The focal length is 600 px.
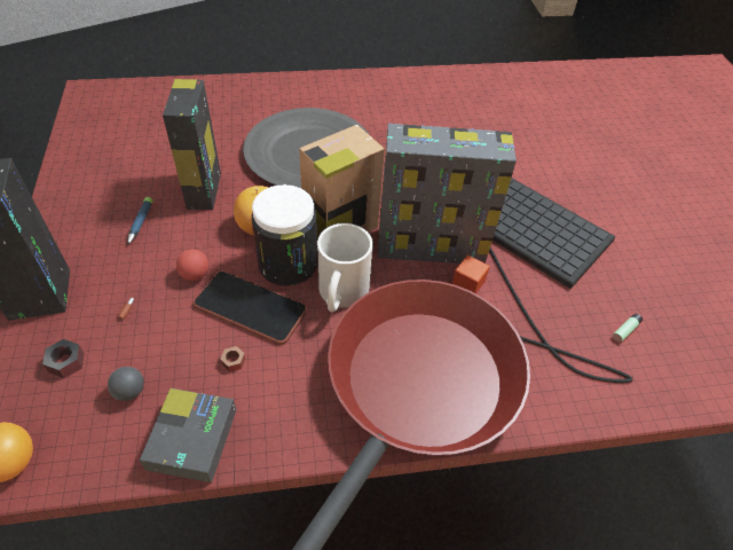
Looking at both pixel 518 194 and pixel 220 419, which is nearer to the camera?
pixel 220 419

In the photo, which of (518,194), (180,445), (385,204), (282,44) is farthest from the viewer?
(282,44)

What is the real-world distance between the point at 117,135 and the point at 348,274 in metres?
0.536

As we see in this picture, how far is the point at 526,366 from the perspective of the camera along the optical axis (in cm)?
70.9

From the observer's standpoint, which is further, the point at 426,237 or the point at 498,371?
the point at 426,237

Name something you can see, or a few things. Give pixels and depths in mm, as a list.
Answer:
- phone (251,307): 790 mm
- box (442,191): 761 mm

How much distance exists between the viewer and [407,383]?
0.733m

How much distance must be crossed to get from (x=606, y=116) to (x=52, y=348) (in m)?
0.998

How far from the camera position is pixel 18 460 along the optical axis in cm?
61.9

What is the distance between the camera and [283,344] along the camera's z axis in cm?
76.6

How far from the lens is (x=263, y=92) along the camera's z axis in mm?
1117

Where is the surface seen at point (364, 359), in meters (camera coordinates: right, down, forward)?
(-0.002, 0.106, 0.752)

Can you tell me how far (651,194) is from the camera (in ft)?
3.224

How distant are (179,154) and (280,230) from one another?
0.691 ft

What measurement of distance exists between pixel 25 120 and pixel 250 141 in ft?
5.700

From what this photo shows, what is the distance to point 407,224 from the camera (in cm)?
80.9

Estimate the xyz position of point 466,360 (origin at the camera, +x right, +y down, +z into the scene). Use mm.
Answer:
(127, 108, 758)

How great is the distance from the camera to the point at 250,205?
83.5 cm
